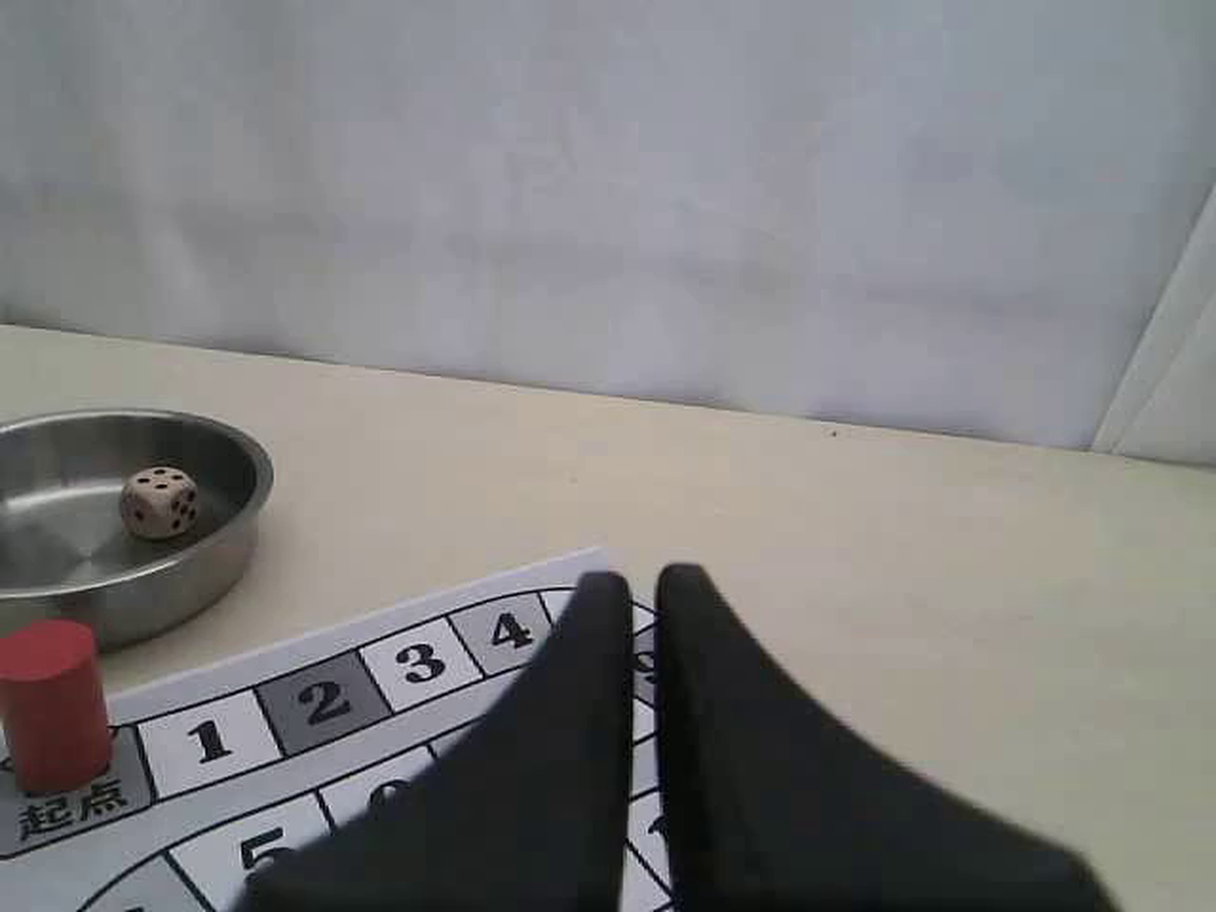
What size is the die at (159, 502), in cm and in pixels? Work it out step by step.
Real span ≈ 4.1 cm
Edges: (159, 466), (159, 540)
Span in pixels = 540 - 466 = 74 px
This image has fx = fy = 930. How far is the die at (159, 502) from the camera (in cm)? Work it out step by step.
Depth = focal length · real span / span in pixels = 930 · 4.1 / 74 = 51.5 cm
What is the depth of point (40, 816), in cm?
34.6
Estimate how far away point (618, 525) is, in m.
0.561
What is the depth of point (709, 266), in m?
0.669
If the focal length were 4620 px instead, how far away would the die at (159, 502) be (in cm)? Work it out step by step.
Depth = focal length · real span / span in pixels = 4620 · 4.1 / 74 = 256.0 cm
